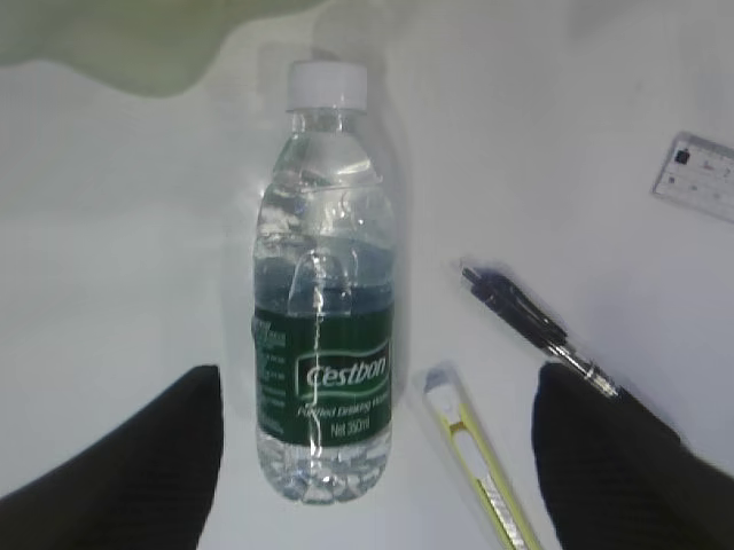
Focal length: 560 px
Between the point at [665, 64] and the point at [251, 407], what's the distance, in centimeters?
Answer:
approximately 25.0 centimeters
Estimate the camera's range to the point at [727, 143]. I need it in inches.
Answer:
approximately 9.8 inches
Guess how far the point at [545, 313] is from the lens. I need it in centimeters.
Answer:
approximately 26.9 centimeters
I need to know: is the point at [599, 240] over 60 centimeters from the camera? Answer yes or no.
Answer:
no
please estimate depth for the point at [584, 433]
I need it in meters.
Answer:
approximately 0.095 meters
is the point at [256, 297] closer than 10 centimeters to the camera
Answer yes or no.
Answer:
no
